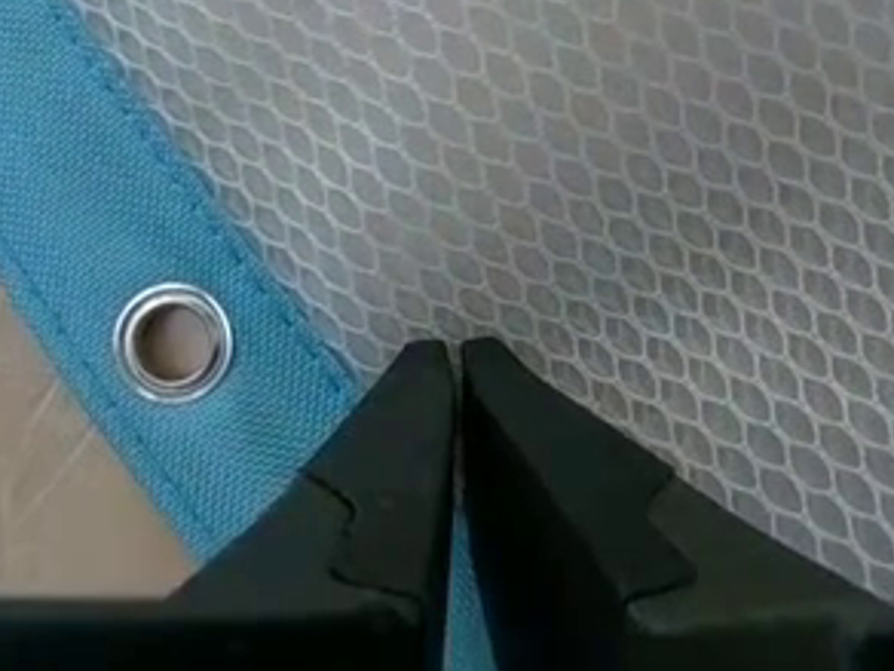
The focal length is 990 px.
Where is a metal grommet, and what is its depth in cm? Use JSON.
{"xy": [176, 332], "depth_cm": 11.3}
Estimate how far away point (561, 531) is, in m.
0.068
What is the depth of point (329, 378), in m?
0.111
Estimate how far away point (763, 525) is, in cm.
10.1
